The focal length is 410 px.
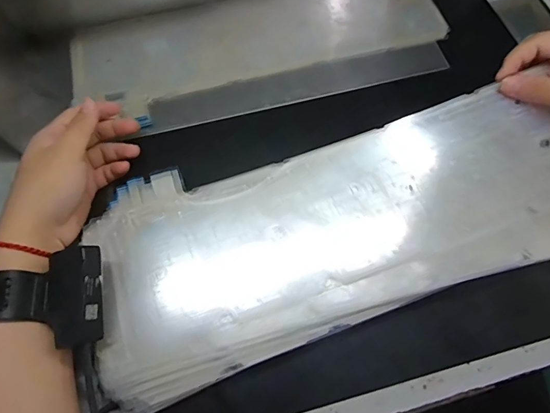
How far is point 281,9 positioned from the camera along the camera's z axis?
477mm

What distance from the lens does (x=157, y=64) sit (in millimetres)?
456

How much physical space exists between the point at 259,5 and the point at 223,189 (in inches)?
10.11

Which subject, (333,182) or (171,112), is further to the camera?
(171,112)

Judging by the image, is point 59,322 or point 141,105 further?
point 141,105

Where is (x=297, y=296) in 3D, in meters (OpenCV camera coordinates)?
(0.017, 0.073, 0.339)

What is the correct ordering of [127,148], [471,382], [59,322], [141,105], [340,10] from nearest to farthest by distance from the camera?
[59,322]
[471,382]
[127,148]
[141,105]
[340,10]

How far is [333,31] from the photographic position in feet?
1.55

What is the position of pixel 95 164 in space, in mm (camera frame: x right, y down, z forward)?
(-179, -42, 393)

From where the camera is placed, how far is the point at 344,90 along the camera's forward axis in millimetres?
449

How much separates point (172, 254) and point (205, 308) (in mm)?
55

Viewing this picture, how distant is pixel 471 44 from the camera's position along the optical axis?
462mm

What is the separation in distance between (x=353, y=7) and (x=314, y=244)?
313 millimetres

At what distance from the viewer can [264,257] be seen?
0.35 m

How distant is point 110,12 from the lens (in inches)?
18.64

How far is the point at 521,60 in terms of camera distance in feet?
1.18

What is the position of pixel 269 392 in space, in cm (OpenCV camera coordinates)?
(-0.6, 15.2, 34.5)

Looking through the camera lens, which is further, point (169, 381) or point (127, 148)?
point (127, 148)

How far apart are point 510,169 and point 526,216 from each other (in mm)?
43

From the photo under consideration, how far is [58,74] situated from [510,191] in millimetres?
500

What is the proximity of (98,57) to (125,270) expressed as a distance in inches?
10.44

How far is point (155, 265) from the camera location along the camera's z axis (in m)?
0.35

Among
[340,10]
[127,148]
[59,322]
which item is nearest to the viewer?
[59,322]
